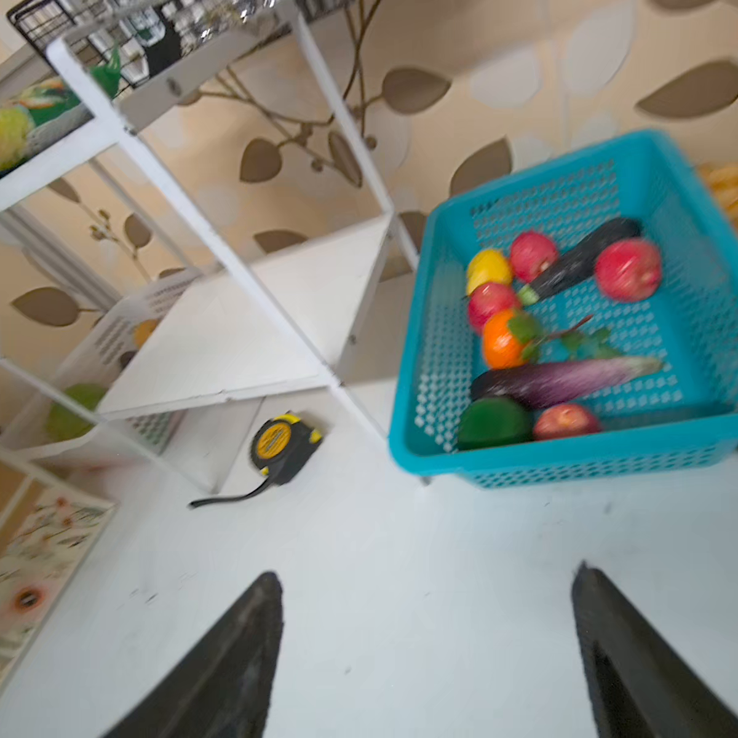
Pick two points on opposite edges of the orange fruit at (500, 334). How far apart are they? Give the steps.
Actual span ≈ 5.0 cm
Edges: (497, 313), (507, 367)
Apparent span = √((507 − 497)² + (367 − 313)²) = 55 px
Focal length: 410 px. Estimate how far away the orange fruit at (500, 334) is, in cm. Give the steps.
Depth = focal length × actual span / apparent span = 410 × 5.0 / 55 = 37.3 cm
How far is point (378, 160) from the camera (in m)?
0.567
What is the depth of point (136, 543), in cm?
50.8
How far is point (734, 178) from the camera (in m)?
0.418
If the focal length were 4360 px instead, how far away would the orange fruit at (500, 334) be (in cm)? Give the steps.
Depth = focal length × actual span / apparent span = 4360 × 5.0 / 55 = 396.4 cm
